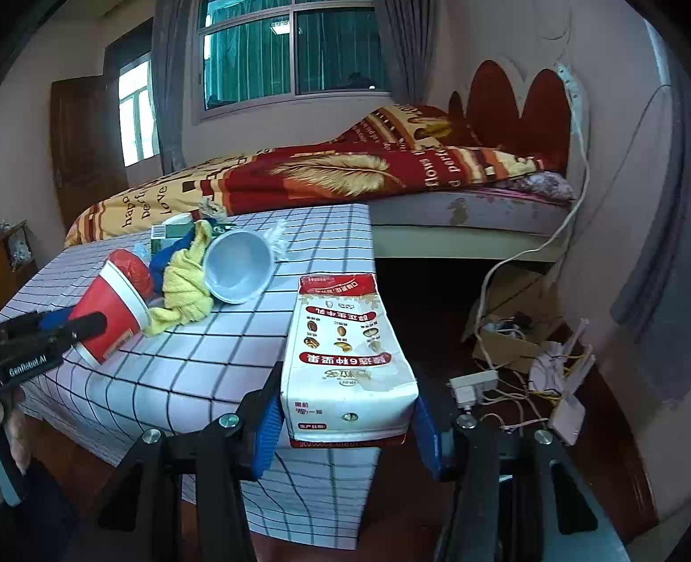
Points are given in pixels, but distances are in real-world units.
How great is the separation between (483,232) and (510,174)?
0.19 m

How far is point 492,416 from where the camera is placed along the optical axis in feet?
1.84

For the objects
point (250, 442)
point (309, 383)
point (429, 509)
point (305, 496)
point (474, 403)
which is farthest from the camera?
point (474, 403)

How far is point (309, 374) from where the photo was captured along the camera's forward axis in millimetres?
97

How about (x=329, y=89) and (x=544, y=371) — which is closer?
(x=544, y=371)

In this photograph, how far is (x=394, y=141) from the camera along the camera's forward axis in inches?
50.84

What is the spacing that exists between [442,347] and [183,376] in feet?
2.51

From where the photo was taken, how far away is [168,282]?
9.40 inches

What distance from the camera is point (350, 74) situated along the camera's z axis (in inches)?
66.78

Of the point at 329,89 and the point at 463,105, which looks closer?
the point at 463,105

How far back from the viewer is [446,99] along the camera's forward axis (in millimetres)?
1623

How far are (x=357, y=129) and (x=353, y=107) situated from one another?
366mm

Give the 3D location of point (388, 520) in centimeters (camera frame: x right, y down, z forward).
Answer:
(8.6, 47.4, 38.1)

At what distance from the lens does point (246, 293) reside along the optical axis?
0.30 metres

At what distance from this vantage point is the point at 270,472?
0.22 m

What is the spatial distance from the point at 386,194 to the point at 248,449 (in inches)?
25.59

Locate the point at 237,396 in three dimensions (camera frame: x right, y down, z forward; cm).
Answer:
(-8.2, 8.6, 18.0)

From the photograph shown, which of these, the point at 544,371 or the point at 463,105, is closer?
the point at 544,371

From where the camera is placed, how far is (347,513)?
294 millimetres

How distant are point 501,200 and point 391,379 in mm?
739

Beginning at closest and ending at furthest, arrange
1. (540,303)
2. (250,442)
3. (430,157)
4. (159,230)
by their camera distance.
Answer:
1. (250,442)
2. (159,230)
3. (430,157)
4. (540,303)

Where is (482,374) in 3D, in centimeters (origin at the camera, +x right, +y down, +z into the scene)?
(36.1, 23.9, 61.9)

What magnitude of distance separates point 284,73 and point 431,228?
1.93m
